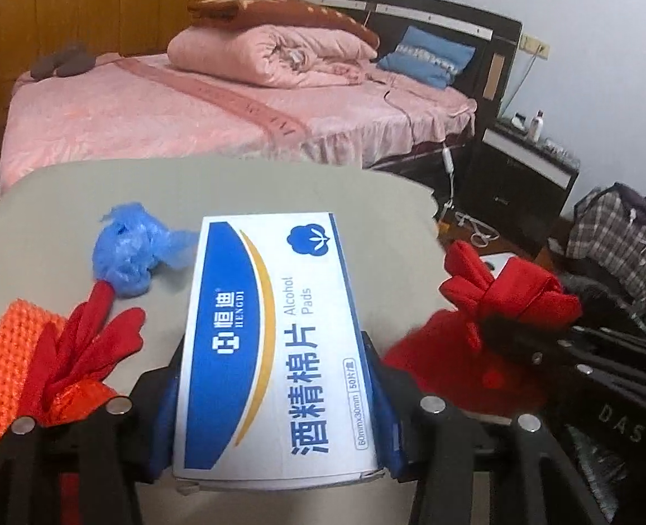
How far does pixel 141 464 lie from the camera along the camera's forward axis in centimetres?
5.6

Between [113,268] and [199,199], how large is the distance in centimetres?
15.8

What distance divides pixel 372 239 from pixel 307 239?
0.24 metres

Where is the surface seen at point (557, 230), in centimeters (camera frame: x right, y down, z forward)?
(128.1, -15.5, 152.6)

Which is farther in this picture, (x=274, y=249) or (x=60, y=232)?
(x=60, y=232)

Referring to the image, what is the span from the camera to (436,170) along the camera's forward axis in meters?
1.38

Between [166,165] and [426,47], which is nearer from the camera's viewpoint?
[166,165]

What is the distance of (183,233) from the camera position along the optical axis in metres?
0.25

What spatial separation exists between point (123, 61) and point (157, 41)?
4.829ft

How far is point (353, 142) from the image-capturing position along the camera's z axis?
0.96 metres

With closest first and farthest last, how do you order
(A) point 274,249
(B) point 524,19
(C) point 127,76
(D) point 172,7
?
1. (A) point 274,249
2. (C) point 127,76
3. (B) point 524,19
4. (D) point 172,7

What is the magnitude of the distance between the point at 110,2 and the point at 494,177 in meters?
3.12

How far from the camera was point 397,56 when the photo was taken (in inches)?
61.16

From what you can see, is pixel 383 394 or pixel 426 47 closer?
pixel 383 394

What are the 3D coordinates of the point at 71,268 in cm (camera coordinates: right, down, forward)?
(-21.8, 0.8, 23.9)

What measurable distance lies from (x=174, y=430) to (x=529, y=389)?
0.15m

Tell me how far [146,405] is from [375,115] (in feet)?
3.63

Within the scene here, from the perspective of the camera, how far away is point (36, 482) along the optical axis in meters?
0.04

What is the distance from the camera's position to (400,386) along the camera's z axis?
3.44 inches

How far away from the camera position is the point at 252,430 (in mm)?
78

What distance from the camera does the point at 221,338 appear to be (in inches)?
3.74

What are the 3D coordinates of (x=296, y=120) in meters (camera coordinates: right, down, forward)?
(-0.062, -0.366, 0.832)

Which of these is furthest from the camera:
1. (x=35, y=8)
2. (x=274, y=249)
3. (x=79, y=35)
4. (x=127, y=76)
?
(x=79, y=35)
